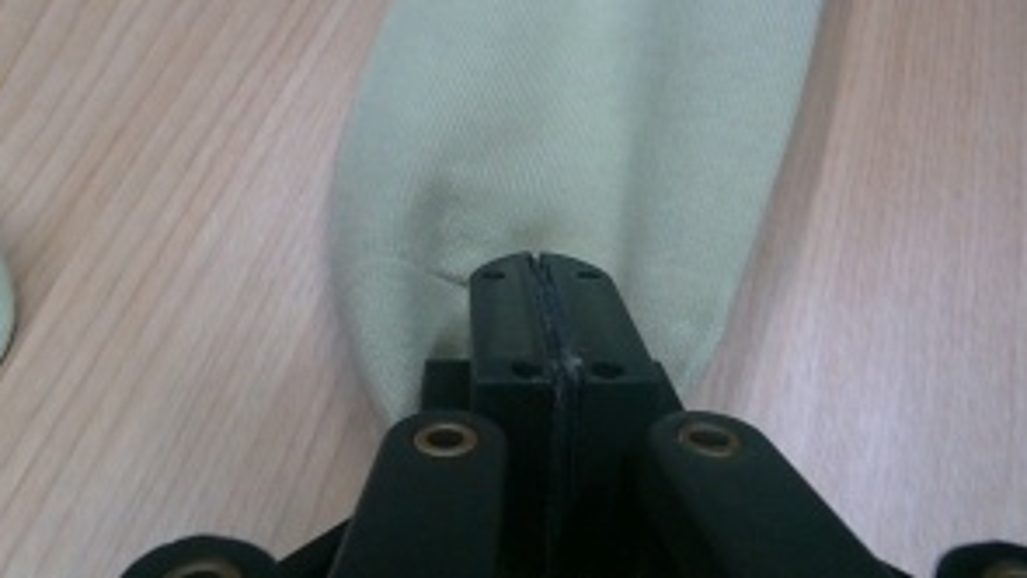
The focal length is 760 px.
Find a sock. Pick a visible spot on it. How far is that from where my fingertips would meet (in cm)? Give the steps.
Where the fingertips would meet: pixel (527, 346), depth: about 11.4 cm
Sock: pixel (597, 106), depth: about 11.9 cm
Ahead = object depth - fingertip depth = 11.9 - 11.4 = 0.5 cm
Right of the fingertips: about 1.1 cm
Down from the fingertips: about -3.7 cm
Total distance = sqrt(ahead^2 + right^2 + down^2) = sqrt(0.5^2 + 1.1^2 + (-3.7)^2) = 3.9 cm
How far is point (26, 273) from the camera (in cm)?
12.8
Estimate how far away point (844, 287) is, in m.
0.116
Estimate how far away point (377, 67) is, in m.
0.131
